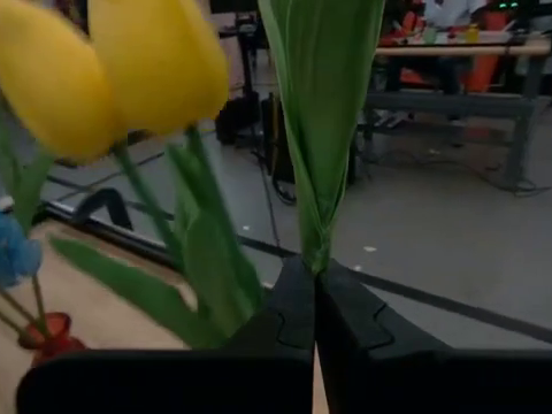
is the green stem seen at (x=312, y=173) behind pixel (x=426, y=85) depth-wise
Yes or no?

No

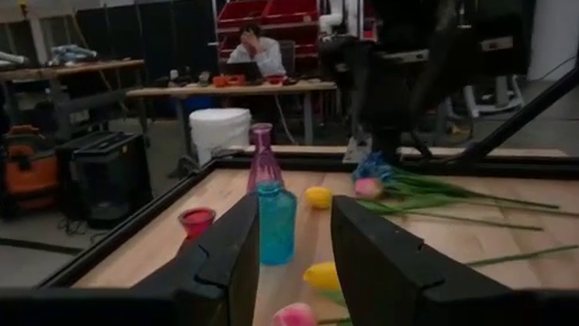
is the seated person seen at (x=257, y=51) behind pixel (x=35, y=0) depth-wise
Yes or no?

No

